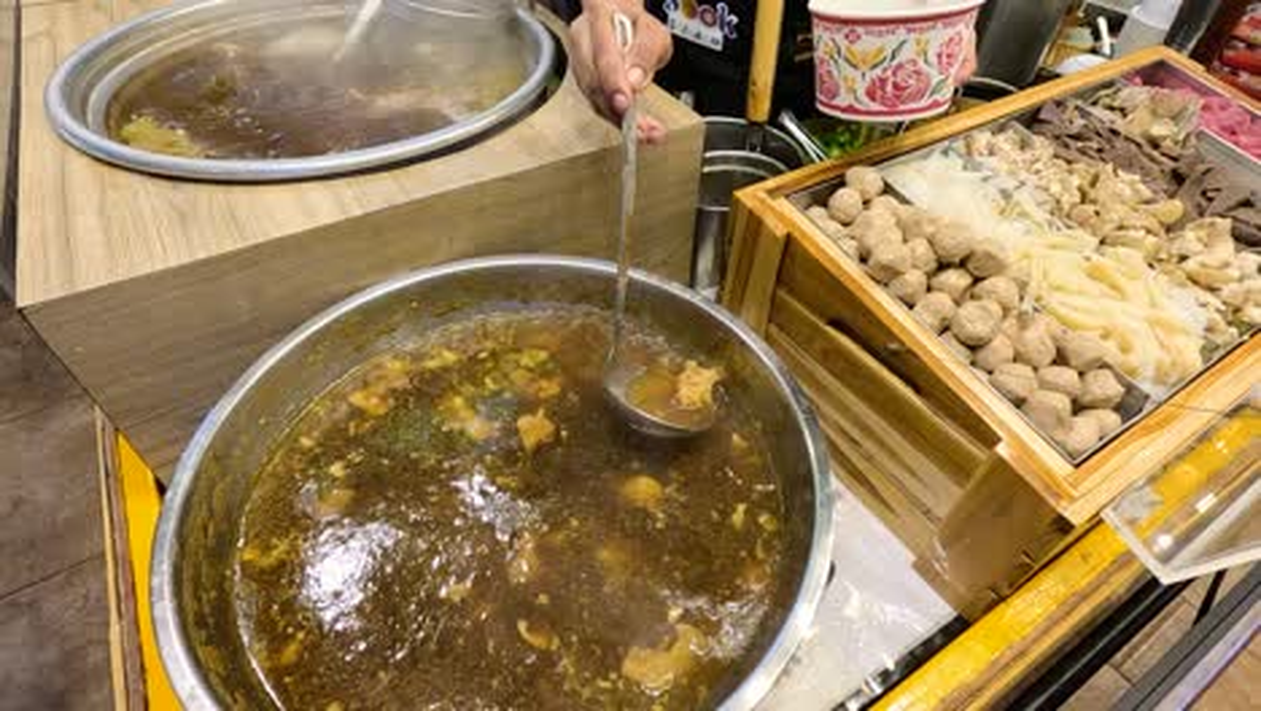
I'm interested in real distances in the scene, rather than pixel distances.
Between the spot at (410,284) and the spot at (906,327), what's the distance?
I'd say 0.357 meters.
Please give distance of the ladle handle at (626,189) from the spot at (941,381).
0.250 meters
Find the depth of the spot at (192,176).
It's roughly 0.646 meters from the lens.
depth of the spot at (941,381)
It's about 0.588 meters away.
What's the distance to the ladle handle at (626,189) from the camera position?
It's 0.626 meters away.
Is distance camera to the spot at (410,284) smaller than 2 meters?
Yes.
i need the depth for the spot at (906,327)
0.612 meters.
